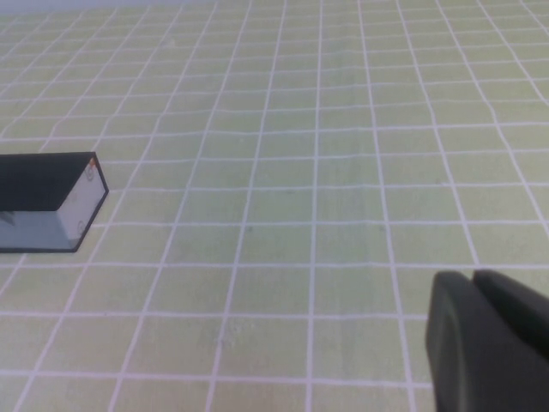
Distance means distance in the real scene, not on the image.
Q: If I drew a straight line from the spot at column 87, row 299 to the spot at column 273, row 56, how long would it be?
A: It comes to 37.7cm.
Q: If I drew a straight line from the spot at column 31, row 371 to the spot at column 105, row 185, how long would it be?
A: It comes to 16.3cm.
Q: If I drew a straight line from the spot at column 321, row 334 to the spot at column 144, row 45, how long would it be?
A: It comes to 50.3cm.
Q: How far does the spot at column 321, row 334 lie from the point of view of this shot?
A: That's 29.0cm.
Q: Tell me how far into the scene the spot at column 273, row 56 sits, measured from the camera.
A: Maybe 59.7cm.
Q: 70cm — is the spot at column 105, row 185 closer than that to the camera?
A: Yes.
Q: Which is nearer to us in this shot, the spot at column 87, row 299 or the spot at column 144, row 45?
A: The spot at column 87, row 299 sits closer.
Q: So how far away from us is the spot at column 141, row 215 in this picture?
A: 38.9cm.
